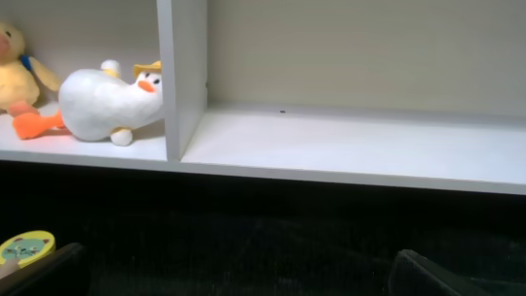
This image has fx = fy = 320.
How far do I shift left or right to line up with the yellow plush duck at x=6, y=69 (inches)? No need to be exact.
11 to the left
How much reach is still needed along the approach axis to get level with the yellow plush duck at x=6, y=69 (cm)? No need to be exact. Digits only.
31
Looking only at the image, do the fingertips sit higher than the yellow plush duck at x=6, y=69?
no
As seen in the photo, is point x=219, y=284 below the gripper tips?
yes
